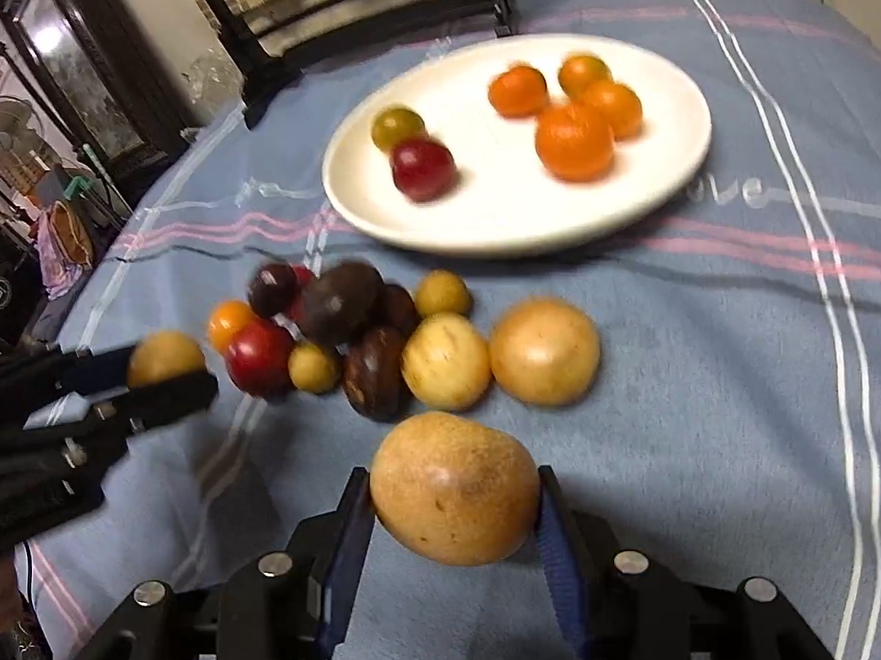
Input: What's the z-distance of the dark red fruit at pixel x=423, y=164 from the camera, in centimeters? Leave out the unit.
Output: 24.0
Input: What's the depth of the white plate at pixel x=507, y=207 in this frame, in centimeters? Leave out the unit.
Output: 24.3
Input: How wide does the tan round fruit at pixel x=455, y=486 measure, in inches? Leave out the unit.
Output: 1.7
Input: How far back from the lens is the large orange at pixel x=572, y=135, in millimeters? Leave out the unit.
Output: 211
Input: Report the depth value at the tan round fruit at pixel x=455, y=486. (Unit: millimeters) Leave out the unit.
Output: 97
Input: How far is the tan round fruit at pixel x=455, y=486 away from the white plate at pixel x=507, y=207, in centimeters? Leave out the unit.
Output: 18.9
